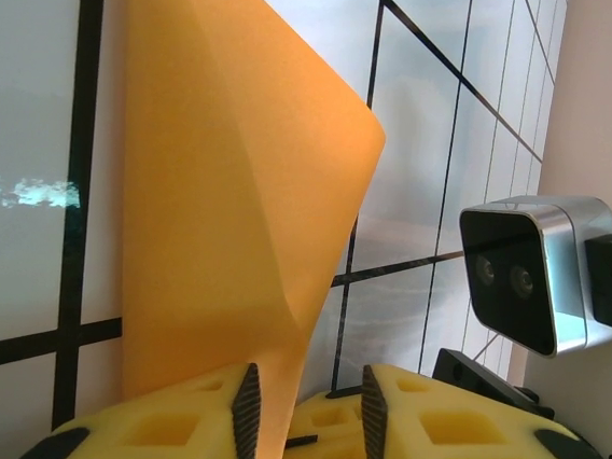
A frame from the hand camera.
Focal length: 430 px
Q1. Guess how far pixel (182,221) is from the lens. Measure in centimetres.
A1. roughly 8.3 cm

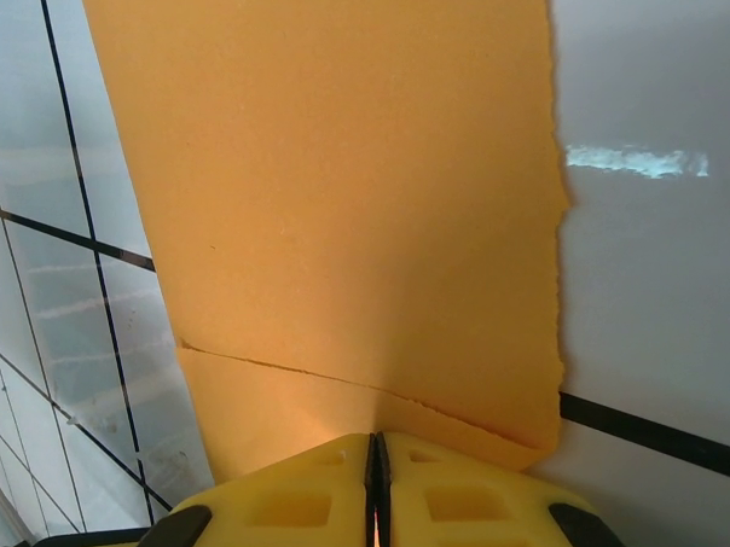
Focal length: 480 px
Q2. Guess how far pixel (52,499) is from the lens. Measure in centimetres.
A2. roughly 32.1 cm

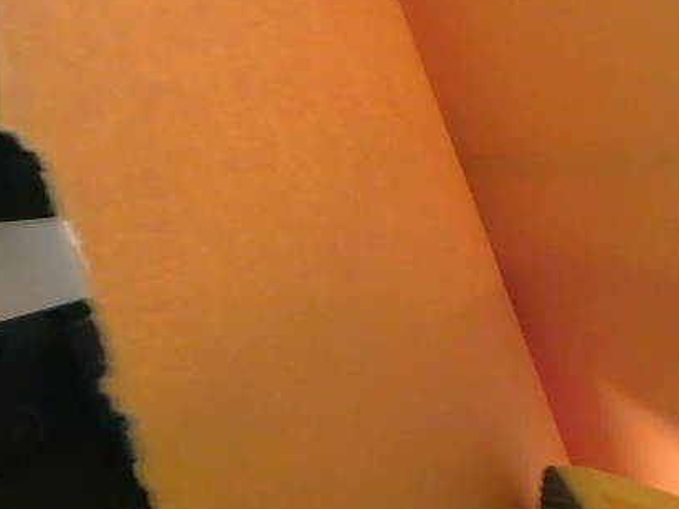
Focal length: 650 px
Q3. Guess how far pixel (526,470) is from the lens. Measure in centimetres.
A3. roughly 9.8 cm

